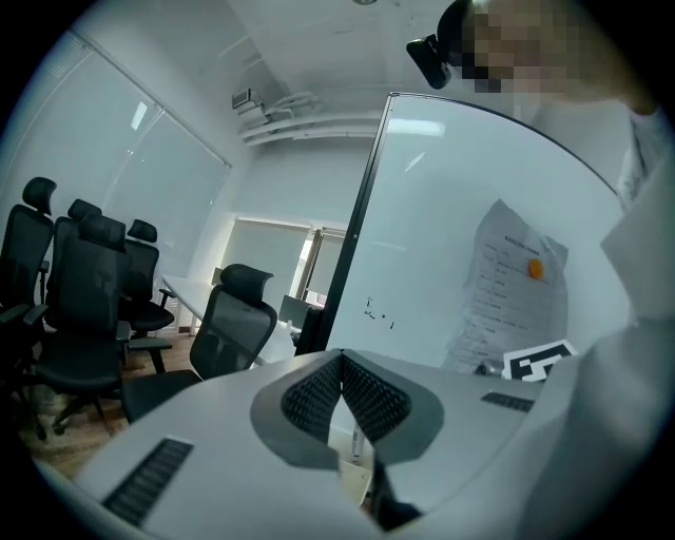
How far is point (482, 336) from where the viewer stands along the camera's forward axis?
153 mm

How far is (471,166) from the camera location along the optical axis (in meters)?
0.195

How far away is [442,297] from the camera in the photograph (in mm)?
179

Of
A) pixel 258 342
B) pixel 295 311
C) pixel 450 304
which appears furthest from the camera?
pixel 295 311

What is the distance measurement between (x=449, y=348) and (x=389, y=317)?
88 millimetres

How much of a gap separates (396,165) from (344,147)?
6.100ft

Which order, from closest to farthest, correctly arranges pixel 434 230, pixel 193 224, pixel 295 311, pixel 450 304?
pixel 450 304
pixel 434 230
pixel 295 311
pixel 193 224

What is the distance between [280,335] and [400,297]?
106.8 cm

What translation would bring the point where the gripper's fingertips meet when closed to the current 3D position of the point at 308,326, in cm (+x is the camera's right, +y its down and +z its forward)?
(-5.0, 2.3, 9.8)

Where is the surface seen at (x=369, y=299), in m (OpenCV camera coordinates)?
(0.040, 0.037, 0.204)

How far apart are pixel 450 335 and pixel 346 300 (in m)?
0.143

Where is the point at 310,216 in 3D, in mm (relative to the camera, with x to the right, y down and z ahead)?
(-287, -541, 1535)

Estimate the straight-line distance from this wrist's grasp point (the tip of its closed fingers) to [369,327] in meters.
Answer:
0.095

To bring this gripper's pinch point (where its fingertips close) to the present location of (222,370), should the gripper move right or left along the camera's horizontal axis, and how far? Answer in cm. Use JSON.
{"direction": "left", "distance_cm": 59.7}

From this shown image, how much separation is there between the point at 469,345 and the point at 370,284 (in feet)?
0.502

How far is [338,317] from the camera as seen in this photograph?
209 mm

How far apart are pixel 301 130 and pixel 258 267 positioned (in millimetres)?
1646

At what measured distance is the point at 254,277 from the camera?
731mm

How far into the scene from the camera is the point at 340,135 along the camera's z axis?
1.367 m

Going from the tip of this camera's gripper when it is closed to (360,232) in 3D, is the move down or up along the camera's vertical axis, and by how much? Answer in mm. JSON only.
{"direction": "up", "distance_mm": 108}

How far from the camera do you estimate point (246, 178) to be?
185.4 cm

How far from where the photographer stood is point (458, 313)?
0.169m

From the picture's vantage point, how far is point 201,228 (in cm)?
155.3

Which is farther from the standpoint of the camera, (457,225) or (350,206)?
(350,206)

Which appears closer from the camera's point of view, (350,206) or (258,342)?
(258,342)

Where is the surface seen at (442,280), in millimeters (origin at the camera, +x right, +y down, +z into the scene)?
(132, 12, 183)

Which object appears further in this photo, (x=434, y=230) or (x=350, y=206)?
(x=350, y=206)
